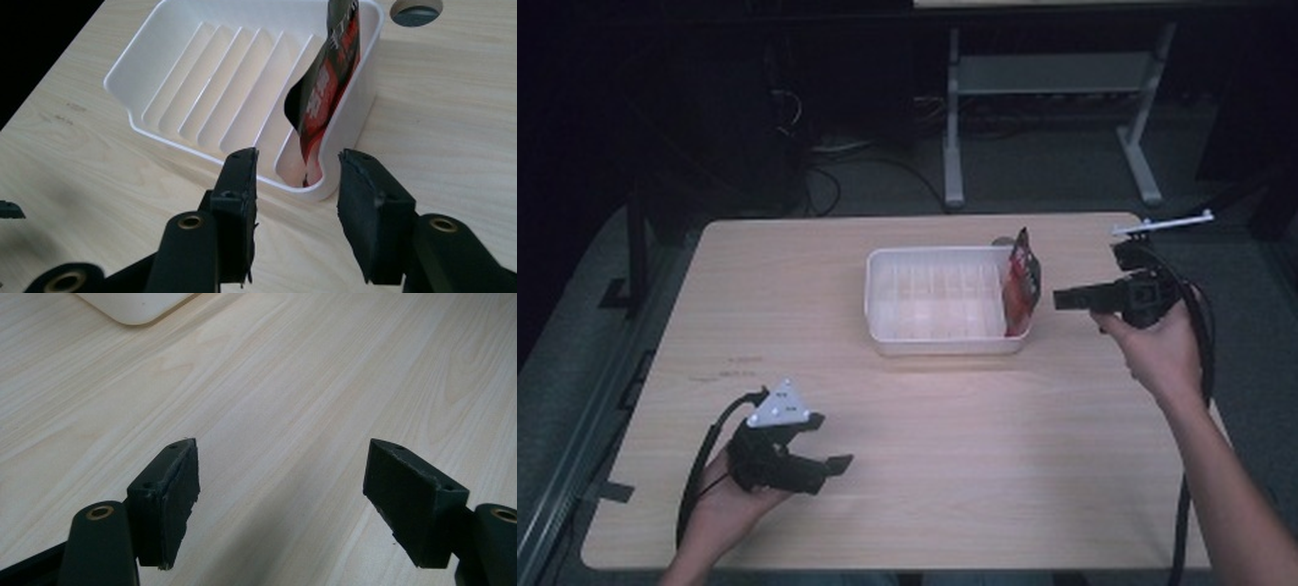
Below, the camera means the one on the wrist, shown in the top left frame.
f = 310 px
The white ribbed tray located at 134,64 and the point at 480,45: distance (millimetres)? 325 mm
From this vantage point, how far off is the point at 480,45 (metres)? 0.264 m
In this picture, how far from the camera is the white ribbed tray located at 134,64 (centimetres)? 31.1 cm
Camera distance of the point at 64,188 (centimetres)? 39.5 cm
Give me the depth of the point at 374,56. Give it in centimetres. 21.5 cm
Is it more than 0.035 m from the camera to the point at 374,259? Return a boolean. true
